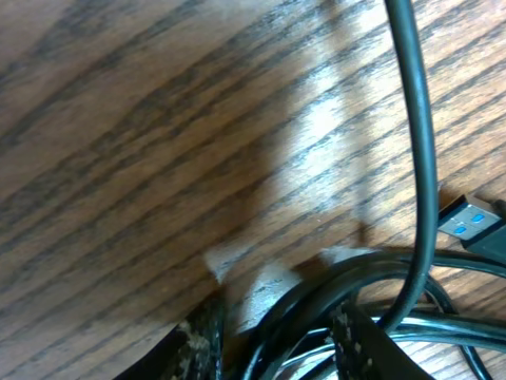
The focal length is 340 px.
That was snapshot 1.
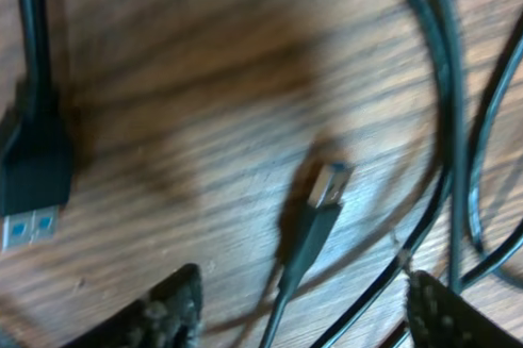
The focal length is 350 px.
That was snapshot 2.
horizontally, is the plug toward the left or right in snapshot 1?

right

